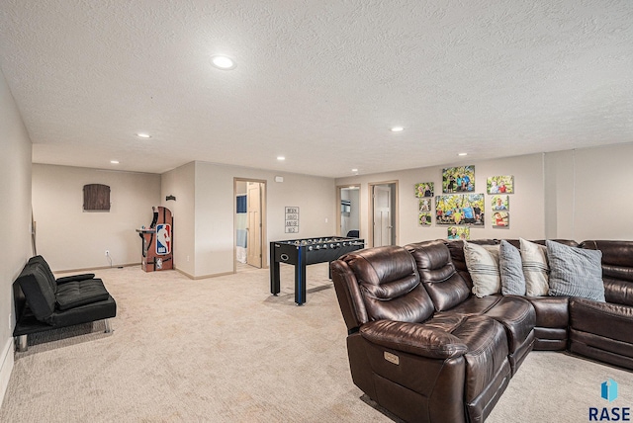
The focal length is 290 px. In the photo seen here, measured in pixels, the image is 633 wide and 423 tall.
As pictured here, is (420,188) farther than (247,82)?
Yes

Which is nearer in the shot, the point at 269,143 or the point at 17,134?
the point at 17,134

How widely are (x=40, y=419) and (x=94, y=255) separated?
6.09m

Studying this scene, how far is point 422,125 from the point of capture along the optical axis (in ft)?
11.3

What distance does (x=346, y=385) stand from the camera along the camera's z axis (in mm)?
2248

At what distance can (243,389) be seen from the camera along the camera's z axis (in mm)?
2203

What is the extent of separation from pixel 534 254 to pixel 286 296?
3.30 metres

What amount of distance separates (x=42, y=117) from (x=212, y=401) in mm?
3409

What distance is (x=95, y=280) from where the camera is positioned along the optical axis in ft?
13.8

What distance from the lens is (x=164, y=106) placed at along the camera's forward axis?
282cm

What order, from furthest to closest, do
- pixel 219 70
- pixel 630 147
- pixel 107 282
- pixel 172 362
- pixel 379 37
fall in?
1. pixel 107 282
2. pixel 630 147
3. pixel 172 362
4. pixel 219 70
5. pixel 379 37

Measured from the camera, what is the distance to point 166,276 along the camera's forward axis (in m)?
6.09

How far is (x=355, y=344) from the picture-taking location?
2049mm

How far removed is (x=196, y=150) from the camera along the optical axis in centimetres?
480

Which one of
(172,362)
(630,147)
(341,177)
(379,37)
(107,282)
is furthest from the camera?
(341,177)

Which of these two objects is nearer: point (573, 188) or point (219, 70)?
point (219, 70)

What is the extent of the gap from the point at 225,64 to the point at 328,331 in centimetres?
279

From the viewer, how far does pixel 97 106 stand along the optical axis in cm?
282

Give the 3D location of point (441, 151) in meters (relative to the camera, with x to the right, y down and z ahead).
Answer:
(2.09, -1.00, 4.90)

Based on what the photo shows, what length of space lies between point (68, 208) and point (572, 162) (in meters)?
9.92

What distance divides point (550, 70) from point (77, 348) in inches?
187

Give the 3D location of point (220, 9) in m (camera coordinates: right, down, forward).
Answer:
(-0.49, -1.02, 1.48)

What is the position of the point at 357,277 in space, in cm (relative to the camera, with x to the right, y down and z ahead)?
(30, 49, 217)
